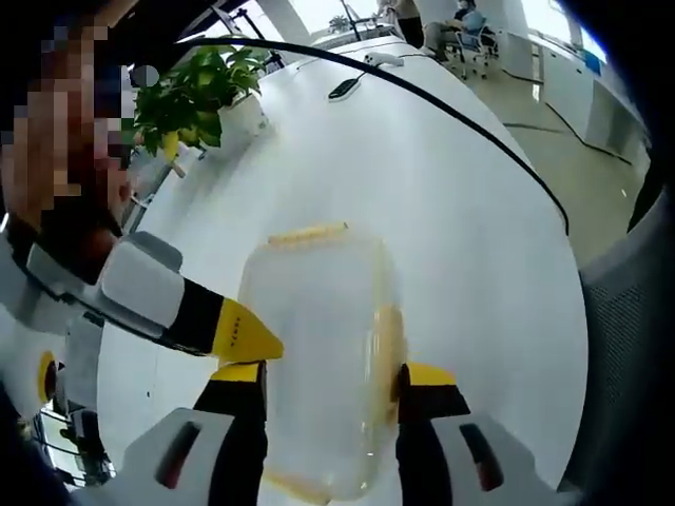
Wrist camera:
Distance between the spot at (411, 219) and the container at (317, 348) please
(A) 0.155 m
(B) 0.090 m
A
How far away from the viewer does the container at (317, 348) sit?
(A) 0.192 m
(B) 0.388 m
A
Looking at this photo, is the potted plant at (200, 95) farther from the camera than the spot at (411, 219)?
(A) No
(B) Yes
B
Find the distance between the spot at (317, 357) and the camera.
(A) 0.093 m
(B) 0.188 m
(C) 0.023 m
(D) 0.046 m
B
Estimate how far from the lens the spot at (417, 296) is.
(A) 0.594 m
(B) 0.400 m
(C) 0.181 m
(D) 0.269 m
C
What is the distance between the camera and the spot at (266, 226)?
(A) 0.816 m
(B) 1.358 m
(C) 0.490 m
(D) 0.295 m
D
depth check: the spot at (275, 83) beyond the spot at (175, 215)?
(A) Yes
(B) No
A
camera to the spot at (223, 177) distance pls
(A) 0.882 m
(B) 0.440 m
B
